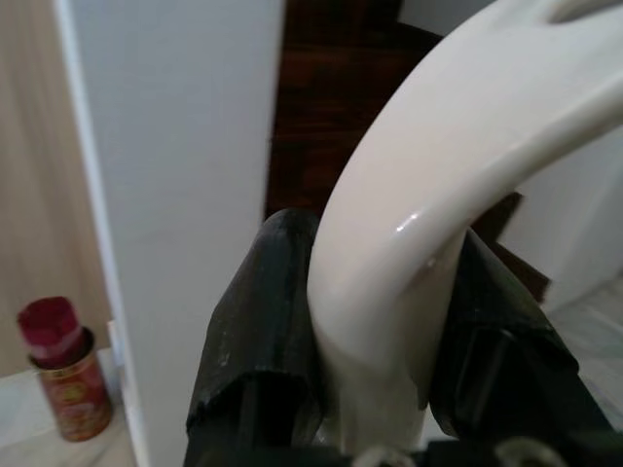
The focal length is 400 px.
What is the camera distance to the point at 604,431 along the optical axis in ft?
0.210

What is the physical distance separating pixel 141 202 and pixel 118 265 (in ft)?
0.230

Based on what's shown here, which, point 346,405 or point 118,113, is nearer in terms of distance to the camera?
point 346,405

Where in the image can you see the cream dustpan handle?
(428, 196)

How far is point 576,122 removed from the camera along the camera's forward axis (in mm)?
55

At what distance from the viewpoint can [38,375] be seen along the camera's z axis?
0.755m

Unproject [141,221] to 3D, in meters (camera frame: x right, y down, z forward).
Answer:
(-0.147, -0.006, 0.342)

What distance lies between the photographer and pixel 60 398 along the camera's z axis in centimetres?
78.0

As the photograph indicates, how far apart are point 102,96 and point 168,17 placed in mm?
71

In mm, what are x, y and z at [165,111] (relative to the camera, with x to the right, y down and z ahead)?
(-109, -88, 295)

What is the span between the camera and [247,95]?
0.314m

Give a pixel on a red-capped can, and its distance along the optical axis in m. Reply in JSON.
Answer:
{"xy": [60, 375], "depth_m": 0.761}

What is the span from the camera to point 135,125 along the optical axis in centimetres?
29.2

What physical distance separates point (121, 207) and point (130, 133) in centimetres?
6.7

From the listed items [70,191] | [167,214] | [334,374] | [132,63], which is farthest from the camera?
[70,191]

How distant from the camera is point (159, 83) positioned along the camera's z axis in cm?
28.1

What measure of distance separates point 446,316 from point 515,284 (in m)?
0.015

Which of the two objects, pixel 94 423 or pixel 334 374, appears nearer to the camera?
pixel 334 374

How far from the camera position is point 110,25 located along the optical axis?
0.821ft
